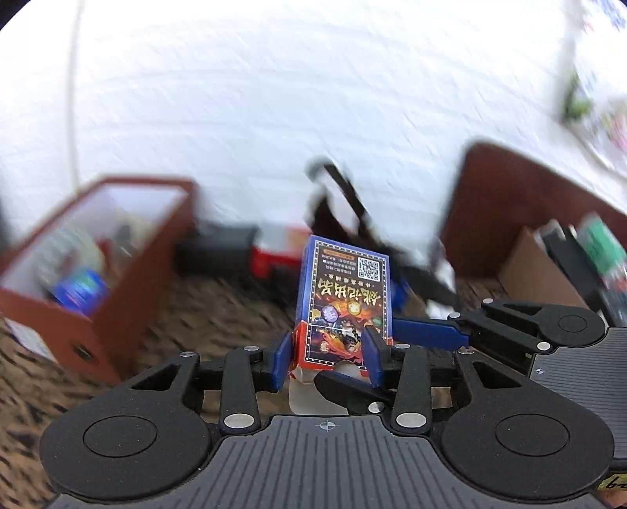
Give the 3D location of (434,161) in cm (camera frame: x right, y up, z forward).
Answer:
(16.5, 15.7, 40.1)

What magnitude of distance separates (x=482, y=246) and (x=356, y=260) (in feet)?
1.269

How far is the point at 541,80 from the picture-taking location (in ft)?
1.013

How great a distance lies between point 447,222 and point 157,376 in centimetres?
45.9

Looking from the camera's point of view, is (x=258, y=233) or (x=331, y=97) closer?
(x=331, y=97)

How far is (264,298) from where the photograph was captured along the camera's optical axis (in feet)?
1.210

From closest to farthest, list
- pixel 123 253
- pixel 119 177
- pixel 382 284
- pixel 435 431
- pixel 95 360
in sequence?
1. pixel 435 431
2. pixel 382 284
3. pixel 95 360
4. pixel 123 253
5. pixel 119 177

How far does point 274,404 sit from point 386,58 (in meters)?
0.433

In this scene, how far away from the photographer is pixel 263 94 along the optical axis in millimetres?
335

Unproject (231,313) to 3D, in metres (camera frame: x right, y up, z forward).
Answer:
(-0.114, -0.058, 0.343)

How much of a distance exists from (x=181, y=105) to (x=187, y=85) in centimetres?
3.0

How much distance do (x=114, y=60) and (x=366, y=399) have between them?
0.511 metres

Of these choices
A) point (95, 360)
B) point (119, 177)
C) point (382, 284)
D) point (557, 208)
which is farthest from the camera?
point (557, 208)

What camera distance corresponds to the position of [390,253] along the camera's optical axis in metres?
0.315

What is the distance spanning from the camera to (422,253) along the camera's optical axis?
1.600 ft

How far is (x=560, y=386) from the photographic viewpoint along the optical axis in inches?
4.08

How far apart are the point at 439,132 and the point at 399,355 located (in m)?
0.383

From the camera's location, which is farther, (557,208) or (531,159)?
(557,208)

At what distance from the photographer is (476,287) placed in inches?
18.77

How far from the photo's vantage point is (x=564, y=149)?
377mm

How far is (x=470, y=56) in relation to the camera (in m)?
0.303

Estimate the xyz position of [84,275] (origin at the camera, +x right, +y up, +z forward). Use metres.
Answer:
(-0.249, -0.010, 0.227)
